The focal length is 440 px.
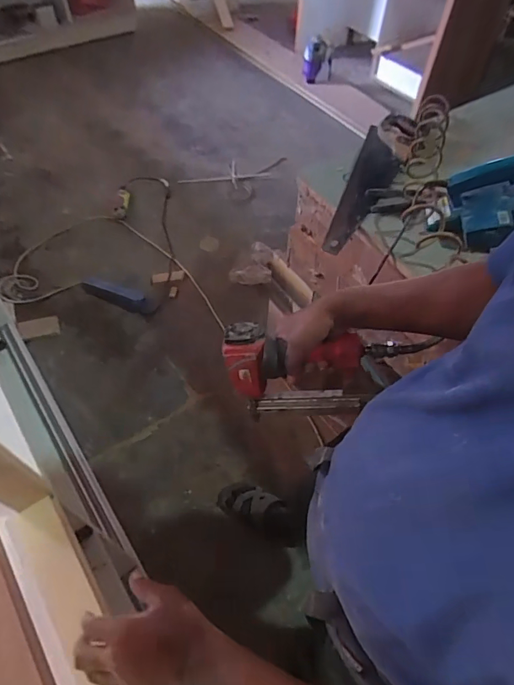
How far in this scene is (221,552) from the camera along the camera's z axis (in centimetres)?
130.6

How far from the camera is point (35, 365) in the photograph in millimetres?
1616

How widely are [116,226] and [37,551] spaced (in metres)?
1.781

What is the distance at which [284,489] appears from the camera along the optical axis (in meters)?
1.362

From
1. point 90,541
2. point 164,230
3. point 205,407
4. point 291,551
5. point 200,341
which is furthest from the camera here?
point 164,230

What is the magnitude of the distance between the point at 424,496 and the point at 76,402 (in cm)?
146.4

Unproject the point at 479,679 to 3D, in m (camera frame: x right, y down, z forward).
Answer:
(0.126, 0.191, 0.247)

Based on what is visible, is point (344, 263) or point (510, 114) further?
point (510, 114)

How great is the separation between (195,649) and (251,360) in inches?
13.58

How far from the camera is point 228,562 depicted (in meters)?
1.302

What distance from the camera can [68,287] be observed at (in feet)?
6.148

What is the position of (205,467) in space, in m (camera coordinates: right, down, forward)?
(-0.175, 0.423, 1.483)

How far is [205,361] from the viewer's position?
1821 millimetres

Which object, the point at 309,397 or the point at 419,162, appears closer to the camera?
the point at 309,397

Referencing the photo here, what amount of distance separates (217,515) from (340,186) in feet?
3.263

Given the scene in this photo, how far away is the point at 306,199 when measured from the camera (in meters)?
1.036

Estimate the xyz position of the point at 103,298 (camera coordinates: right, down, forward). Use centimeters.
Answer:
(-64.7, -18.7, 184.5)

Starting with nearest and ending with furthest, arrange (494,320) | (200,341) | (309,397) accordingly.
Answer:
(494,320)
(309,397)
(200,341)

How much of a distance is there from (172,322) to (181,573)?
0.961 metres

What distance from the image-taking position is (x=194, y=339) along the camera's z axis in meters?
1.848

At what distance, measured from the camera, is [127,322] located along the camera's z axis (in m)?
1.843

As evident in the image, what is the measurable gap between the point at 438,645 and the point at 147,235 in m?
2.039
